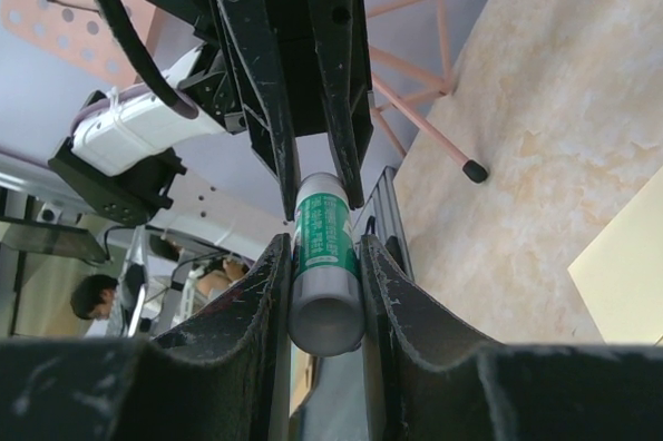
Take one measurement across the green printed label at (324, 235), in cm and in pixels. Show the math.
True size: about 1.6 cm
Edge pixels: (295, 235), (350, 235)
Size in the image = 350 - 295 = 55 px
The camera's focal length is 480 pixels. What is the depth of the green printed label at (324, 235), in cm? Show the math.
Depth = focal length * true size / size in the image = 480 * 1.6 / 55 = 14.0 cm
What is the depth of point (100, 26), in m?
0.71
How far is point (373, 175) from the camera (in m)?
0.95
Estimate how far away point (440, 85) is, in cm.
73.9
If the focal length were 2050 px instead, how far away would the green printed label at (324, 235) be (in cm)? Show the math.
Depth = focal length * true size / size in the image = 2050 * 1.6 / 55 = 59.6 cm
